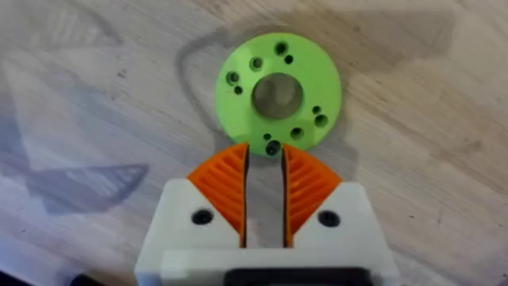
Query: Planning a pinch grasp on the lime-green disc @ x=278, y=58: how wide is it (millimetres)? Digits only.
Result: 88
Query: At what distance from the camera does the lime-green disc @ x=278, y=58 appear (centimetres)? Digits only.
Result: 19.7
